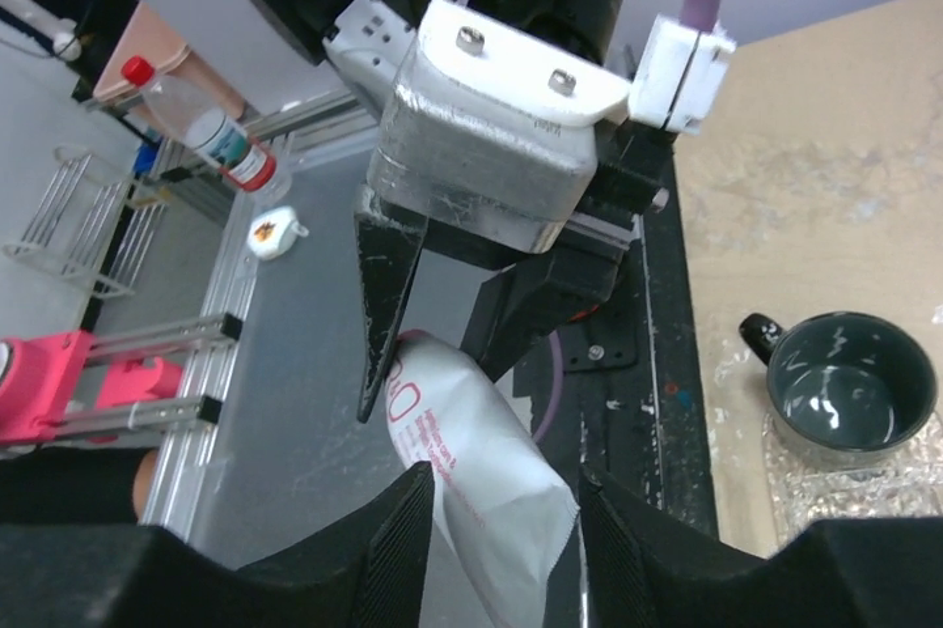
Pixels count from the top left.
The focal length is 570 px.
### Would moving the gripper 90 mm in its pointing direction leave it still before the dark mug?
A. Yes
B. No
A

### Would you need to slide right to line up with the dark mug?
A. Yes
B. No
A

